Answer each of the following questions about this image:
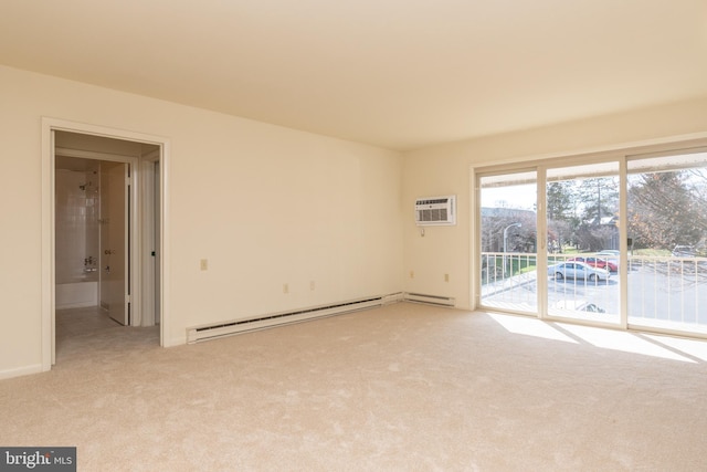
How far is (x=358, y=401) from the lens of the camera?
8.34 ft

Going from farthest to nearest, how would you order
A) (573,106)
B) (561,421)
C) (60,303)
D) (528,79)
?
(60,303), (573,106), (528,79), (561,421)

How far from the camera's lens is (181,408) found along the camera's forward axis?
2459mm

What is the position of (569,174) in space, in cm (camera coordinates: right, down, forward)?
(255, -73, 477)

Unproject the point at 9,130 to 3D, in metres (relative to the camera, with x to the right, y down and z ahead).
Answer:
(-2.57, -0.78, 3.02)

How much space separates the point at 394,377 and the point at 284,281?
216 cm

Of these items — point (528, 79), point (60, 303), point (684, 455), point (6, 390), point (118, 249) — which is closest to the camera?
point (684, 455)

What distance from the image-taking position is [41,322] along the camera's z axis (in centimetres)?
316

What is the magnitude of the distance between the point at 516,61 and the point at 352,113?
5.71 ft

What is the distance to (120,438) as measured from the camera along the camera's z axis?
6.89 ft

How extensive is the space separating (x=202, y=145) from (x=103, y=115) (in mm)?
875

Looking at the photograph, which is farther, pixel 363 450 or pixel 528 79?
pixel 528 79

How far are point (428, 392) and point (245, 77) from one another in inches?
108

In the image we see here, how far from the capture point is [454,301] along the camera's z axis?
5660mm

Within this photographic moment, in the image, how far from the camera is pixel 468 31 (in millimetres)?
2516

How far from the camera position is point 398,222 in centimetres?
629

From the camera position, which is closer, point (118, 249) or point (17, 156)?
point (17, 156)

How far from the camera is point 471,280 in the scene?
5.48 meters

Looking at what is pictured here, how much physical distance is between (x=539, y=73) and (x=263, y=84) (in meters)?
2.22

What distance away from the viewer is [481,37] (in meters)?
2.58

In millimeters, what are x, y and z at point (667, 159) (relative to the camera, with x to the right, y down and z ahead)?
(3207, -778, 4125)

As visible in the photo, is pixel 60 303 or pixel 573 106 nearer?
pixel 573 106

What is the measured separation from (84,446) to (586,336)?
426 cm
